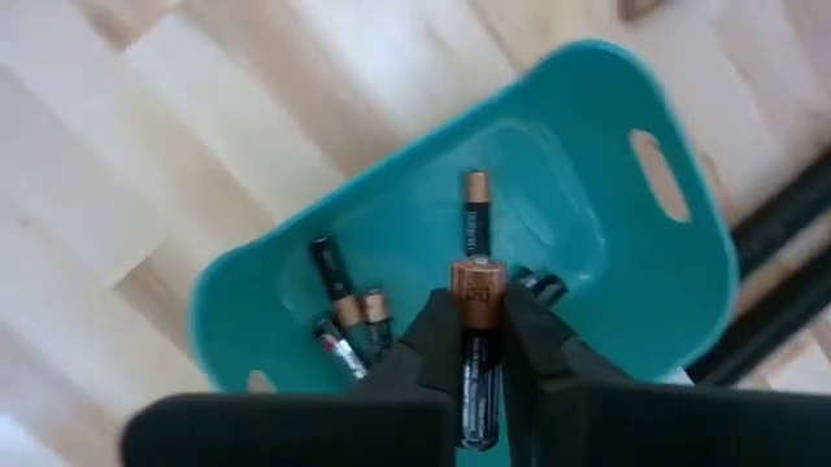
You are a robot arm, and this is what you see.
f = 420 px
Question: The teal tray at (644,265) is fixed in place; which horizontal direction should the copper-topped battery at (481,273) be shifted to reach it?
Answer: Right.

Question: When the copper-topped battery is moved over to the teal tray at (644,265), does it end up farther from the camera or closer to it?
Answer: Farther.

